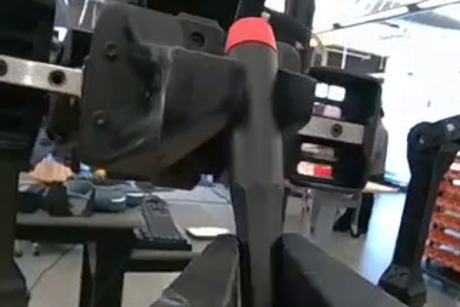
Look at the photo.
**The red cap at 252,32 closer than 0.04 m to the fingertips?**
no

